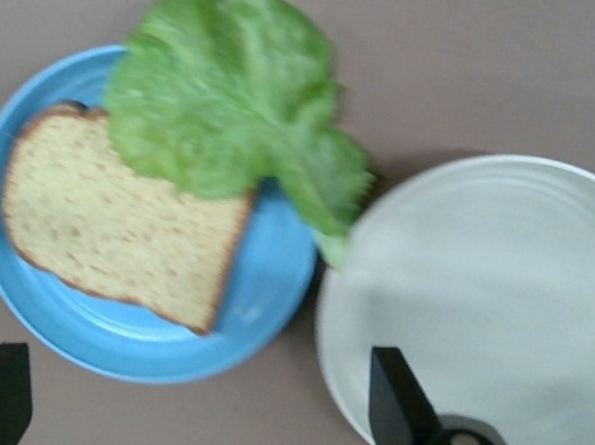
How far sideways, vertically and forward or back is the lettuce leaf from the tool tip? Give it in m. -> 0.00 meters right, 0.07 meters up and 0.15 meters forward
